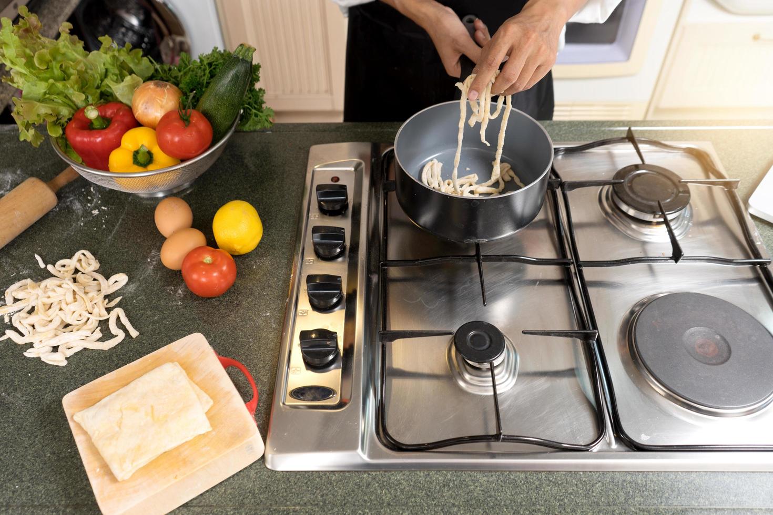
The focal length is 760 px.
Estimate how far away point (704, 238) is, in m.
0.915
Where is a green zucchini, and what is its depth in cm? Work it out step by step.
Location: (227, 91)
Opposite edges: (212, 140), (246, 44)
Size in the image = √((246 - 212)² + (140 - 44)²) = 102 px
Real size ≈ 12.9 cm
Distance = focal length × real size / size in the image = 760 × 12.9 / 102 = 96.1 cm
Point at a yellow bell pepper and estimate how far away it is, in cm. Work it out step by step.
Location: (139, 152)
Opposite edges: (110, 154), (179, 159)
Size in the image = √((179 - 110)² + (159 - 154)²) = 69 px
Real size ≈ 8.6 cm
Distance = focal length × real size / size in the image = 760 × 8.6 / 69 = 94.7 cm
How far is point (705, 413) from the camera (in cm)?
75.6
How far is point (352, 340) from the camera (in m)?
0.817
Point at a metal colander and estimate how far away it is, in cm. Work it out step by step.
Location: (153, 177)
Opposite edges: (82, 175), (216, 160)
Size in the image = √((216 - 82)² + (175 - 160)²) = 135 px
Real size ≈ 16.9 cm
Distance = focal length × real size / size in the image = 760 × 16.9 / 135 = 95.1 cm
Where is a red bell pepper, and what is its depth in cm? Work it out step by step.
Location: (99, 131)
Opposite edges: (77, 153), (128, 106)
Size in the image = √((128 - 77)² + (153 - 106)²) = 69 px
Real size ≈ 8.6 cm
Distance = focal length × real size / size in the image = 760 × 8.6 / 69 = 94.7 cm
